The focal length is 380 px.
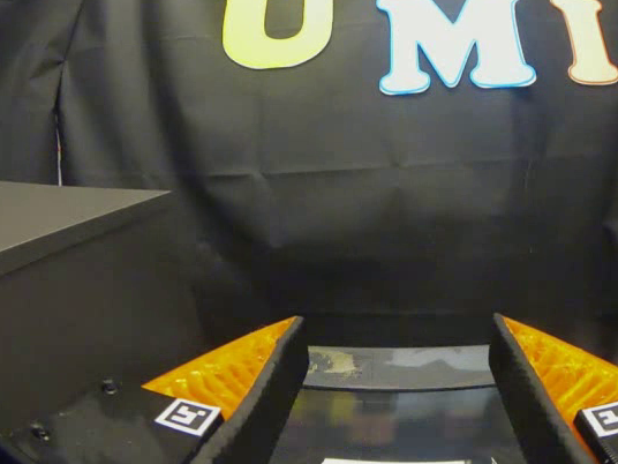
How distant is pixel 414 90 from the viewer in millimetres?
735

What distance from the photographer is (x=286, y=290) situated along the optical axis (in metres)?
0.920

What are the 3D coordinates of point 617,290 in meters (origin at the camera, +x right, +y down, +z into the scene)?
(0.797, 0.222, 0.757)

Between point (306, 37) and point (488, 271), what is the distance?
76.4cm

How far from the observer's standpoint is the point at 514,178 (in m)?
0.731

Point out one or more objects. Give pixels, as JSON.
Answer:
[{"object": "washing machine lid", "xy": [399, 449]}]

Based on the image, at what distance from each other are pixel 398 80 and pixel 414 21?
0.557ft

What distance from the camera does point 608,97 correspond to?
0.644 meters

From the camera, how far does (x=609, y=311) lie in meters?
0.786

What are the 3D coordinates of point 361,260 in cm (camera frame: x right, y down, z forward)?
(11.6, 7.4, 85.1)

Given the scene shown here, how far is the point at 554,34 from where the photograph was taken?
0.626m

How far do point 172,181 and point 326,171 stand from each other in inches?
15.90

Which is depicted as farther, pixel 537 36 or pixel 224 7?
pixel 224 7

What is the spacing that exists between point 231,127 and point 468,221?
23.67 inches

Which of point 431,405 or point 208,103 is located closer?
point 431,405

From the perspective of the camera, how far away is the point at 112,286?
0.257m

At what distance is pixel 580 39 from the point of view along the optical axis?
0.610 meters
